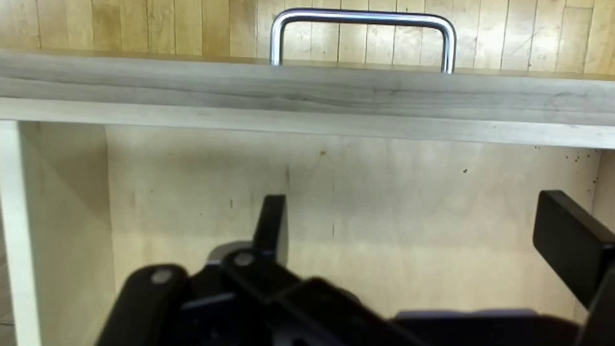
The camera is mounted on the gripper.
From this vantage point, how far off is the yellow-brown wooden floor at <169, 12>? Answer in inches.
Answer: approx. 39.1 in
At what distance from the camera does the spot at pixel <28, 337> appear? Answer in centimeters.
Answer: approx. 27.3 cm
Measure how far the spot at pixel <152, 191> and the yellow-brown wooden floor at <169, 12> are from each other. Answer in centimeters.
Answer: approx. 77.4 cm
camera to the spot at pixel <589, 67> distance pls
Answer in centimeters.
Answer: approx. 97.7 cm
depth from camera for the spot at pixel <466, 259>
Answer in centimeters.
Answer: approx. 32.7 cm
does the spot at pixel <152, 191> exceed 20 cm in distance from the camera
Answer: yes
